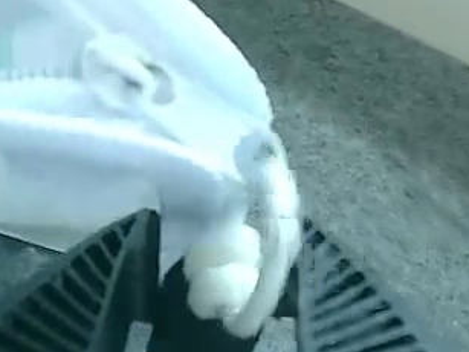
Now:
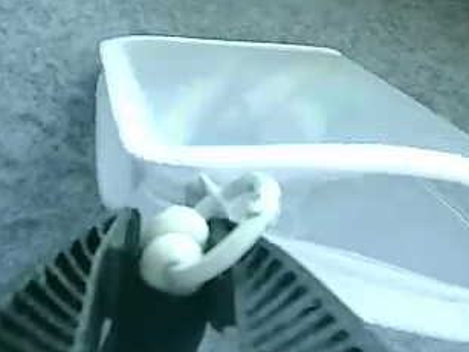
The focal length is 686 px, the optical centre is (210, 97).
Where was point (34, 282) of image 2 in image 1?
on the gripper
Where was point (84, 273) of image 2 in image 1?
on the gripper
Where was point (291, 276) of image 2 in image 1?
on the gripper
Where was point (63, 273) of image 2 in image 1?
on the gripper
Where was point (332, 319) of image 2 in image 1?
on the gripper
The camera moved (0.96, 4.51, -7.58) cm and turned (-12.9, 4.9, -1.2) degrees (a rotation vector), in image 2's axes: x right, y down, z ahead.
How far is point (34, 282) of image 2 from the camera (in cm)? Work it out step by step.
Match in image 1: it moves with the camera, so can't triangulate
Depth by eye ≈ 9.5 cm
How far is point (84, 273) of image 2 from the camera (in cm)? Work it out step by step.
Match in image 1: it moves with the camera, so can't triangulate
Depth by eye ≈ 10.2 cm
